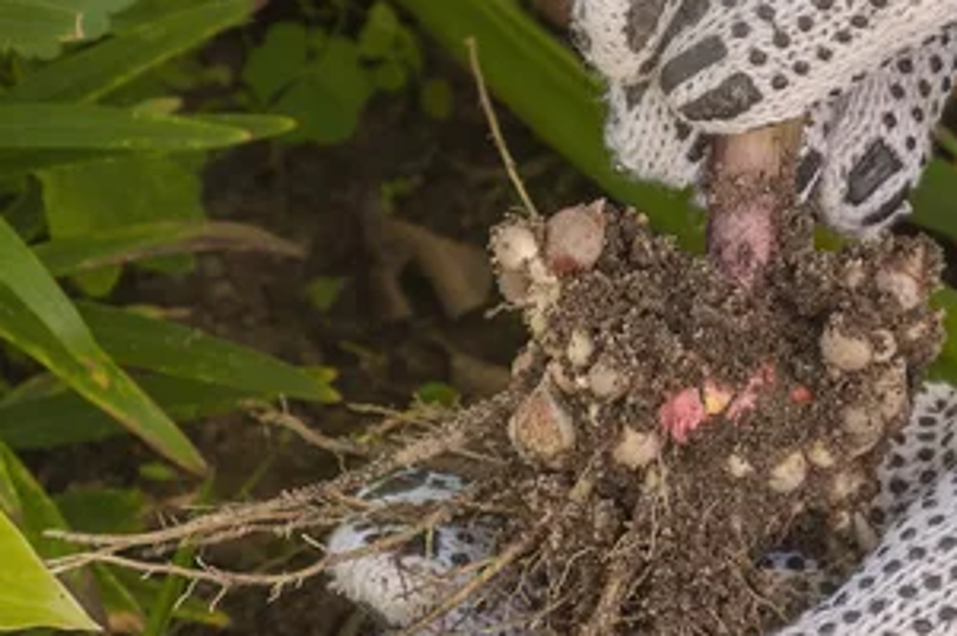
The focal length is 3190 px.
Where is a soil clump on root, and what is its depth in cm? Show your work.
Location: (640, 449)
Edges: (119, 545), (939, 322)
Apparent size = √((939 − 119)² + (545 − 322)²) = 850 px
Actual size ≈ 18.1 cm
Distance = focal length × actual size ÷ apparent size = 3190 × 18.1 ÷ 850 = 67.9 cm
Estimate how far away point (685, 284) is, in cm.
67.4
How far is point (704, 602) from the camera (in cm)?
68.7
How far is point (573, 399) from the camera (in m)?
0.675
